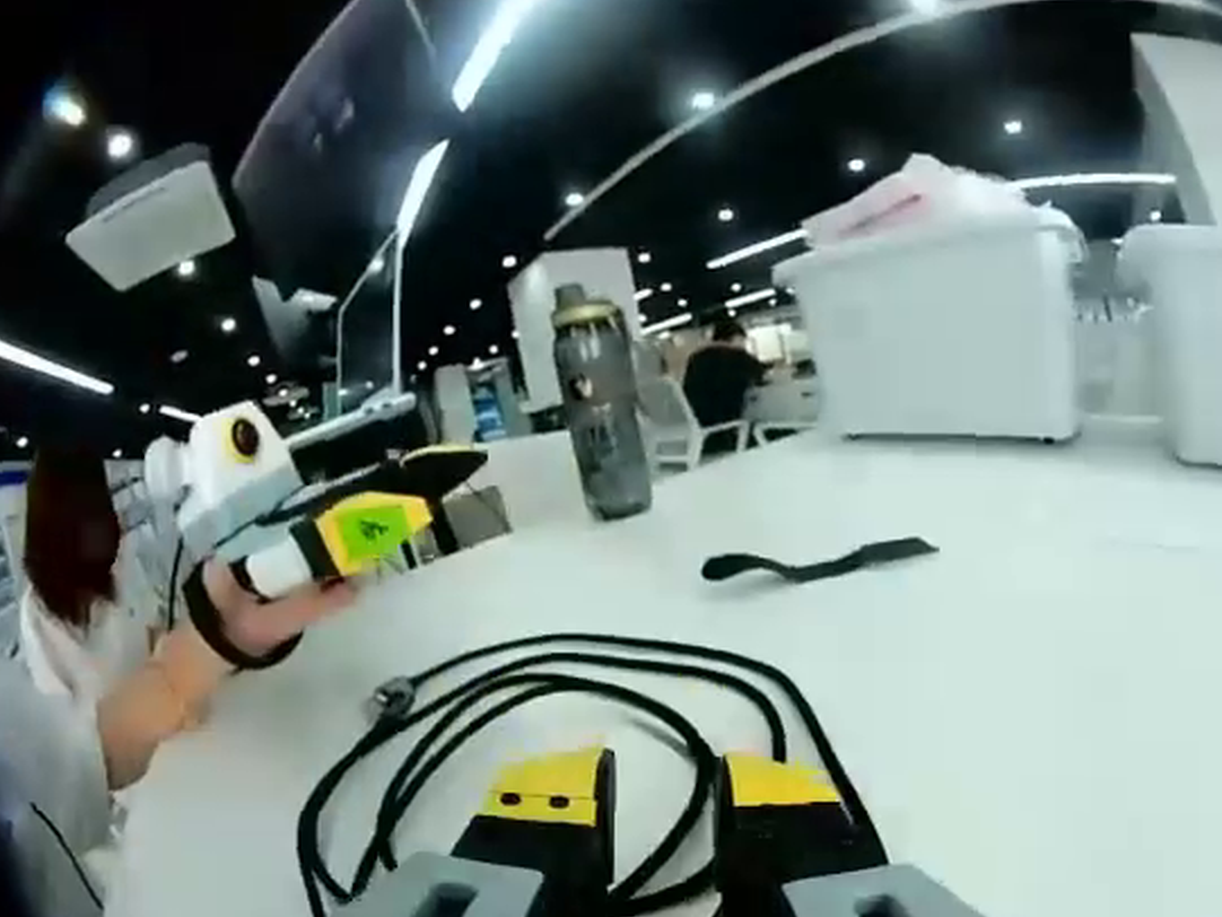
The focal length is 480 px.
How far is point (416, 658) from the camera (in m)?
0.247
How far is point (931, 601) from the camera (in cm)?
20.6
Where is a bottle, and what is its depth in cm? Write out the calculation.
Position in the image: (592, 342)
Endpoints: (566, 406), (635, 394)
Span in the image = √((635 − 566)² + (406 − 394)²) = 70 px
True span ≈ 6.8 cm
Depth = focal length × true span ÷ span in the image = 480 × 6.8 ÷ 70 = 46.6 cm
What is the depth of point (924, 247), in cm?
42.8
